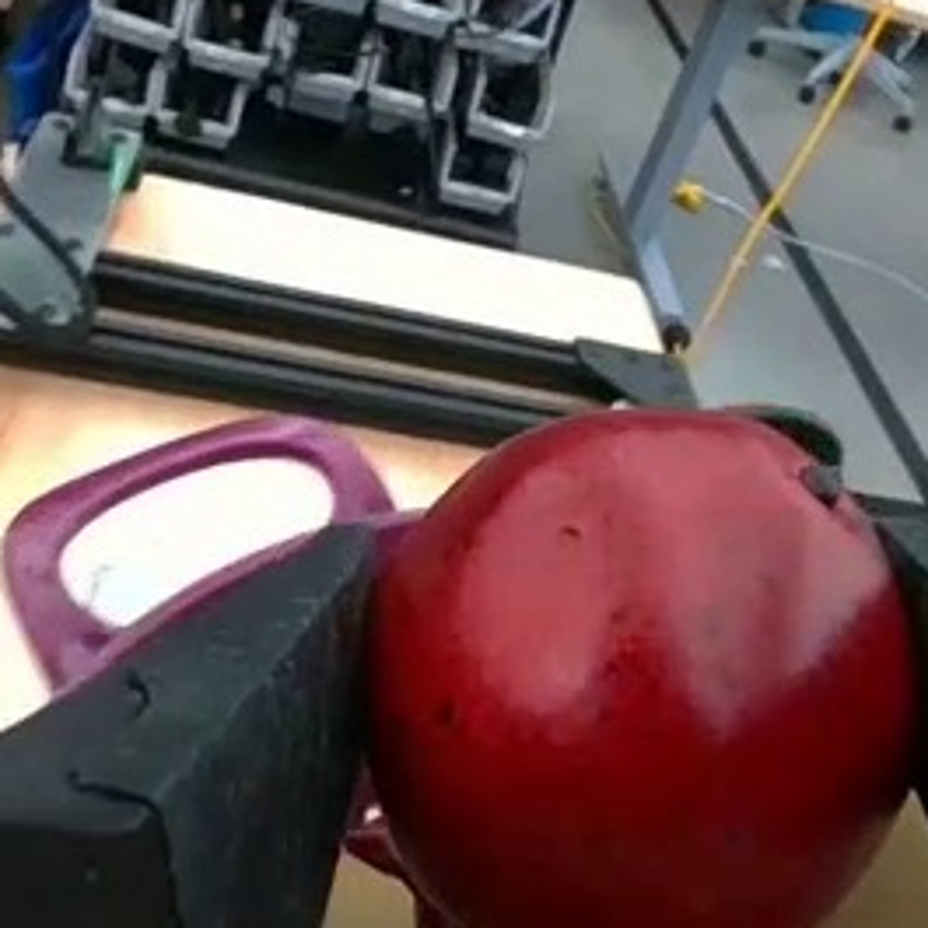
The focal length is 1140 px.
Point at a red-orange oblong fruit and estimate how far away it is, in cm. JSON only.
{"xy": [646, 653], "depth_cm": 8.4}
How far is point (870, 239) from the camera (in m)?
3.142
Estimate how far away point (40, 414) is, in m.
0.464
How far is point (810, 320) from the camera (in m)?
2.657
